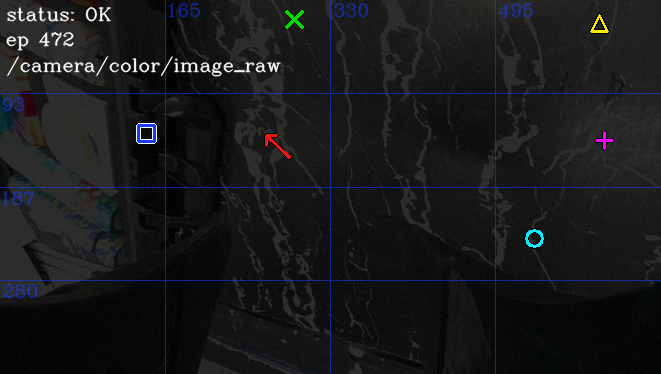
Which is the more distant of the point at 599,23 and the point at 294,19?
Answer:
The point at 294,19, it's more distant.
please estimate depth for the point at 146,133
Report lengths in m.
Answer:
0.284 metres.
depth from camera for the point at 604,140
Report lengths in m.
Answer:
That's 0.169 metres.
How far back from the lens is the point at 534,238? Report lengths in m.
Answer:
Looks like 0.205 metres.
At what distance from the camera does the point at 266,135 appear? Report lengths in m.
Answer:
About 0.268 metres.
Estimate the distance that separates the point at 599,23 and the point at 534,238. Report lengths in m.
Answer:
The distance is about 0.117 metres.
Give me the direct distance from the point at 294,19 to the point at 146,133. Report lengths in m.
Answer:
Around 0.161 metres.
